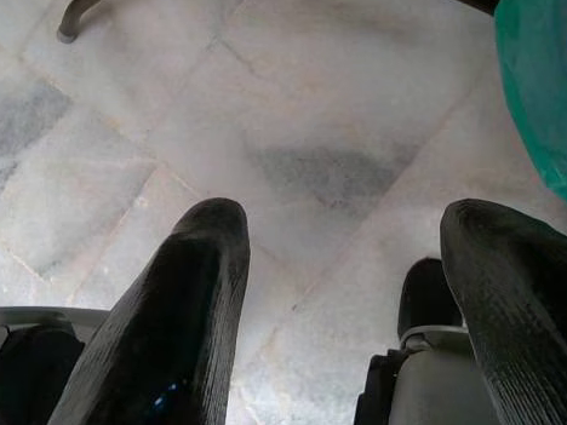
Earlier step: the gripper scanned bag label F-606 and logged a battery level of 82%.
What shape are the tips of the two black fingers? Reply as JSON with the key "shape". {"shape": "rounded"}
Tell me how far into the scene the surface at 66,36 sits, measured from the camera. 28.8 inches.
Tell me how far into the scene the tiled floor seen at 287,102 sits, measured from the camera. 25.6 inches.
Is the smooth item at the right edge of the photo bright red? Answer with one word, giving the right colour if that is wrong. Green
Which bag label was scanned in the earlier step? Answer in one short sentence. The bag label scanned was F-606.
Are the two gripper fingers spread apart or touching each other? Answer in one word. Apart
